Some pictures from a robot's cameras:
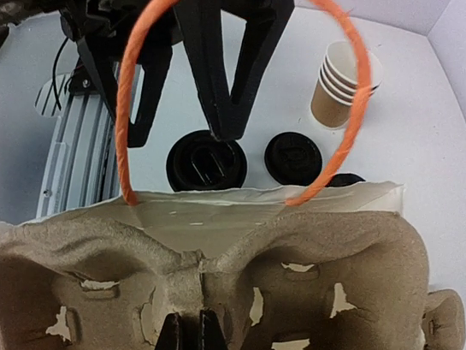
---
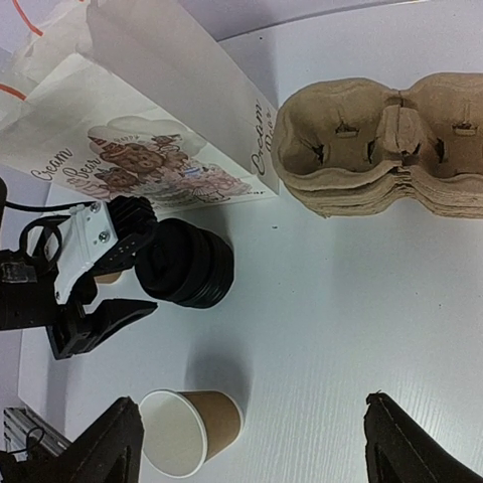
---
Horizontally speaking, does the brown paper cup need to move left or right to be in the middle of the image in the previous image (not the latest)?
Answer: left
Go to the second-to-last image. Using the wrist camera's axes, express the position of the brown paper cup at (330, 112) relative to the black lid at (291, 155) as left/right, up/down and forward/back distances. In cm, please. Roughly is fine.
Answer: right by 6, up by 6, back by 1
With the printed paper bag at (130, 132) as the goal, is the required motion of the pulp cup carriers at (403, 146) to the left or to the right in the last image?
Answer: left
